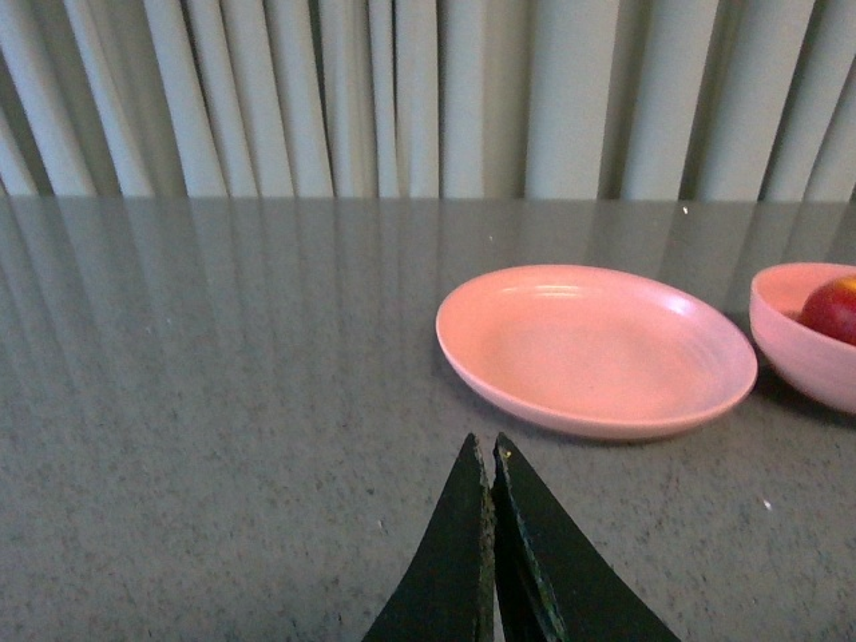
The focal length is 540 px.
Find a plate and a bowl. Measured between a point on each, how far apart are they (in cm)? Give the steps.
Plate: pixel (598, 353), depth ≈ 36.0 cm
Bowl: pixel (816, 361), depth ≈ 28.4 cm
Offset across the image ≈ 9.3 cm
Depth offset = 36.0 - 28.4 = 7.6 cm
Total distance = √(offset across the image² + depth offset²) = √(9.3² + 7.6²) = 12.0 cm
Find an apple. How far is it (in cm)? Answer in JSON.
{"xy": [827, 313], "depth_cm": 31.3}
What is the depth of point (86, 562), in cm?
22.2
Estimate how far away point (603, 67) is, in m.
0.62
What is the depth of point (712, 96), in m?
0.66
